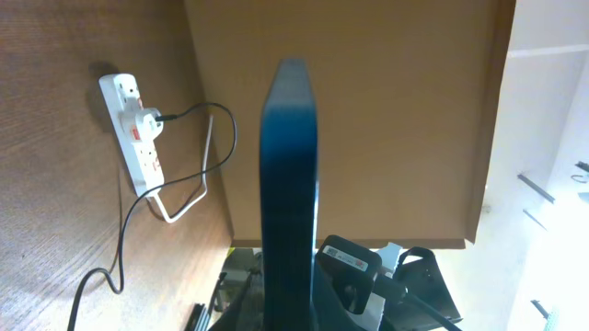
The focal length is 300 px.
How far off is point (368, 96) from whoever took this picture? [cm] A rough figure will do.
Point (368, 96) sits about 80cm away.

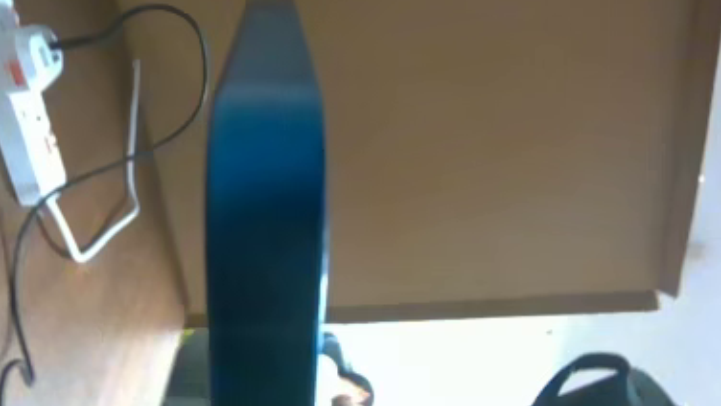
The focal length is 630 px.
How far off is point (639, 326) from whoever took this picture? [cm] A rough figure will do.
Point (639, 326) sits about 301cm away.

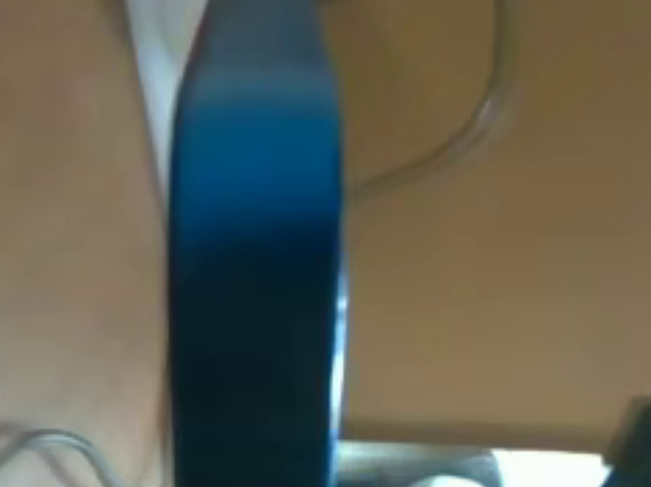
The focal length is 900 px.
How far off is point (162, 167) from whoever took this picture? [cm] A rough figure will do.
Point (162, 167) sits about 50cm away.

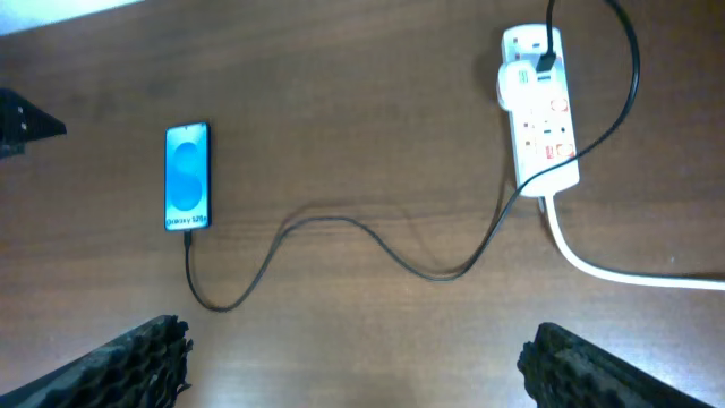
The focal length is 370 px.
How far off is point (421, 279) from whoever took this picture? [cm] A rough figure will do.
Point (421, 279) sits about 46cm away.

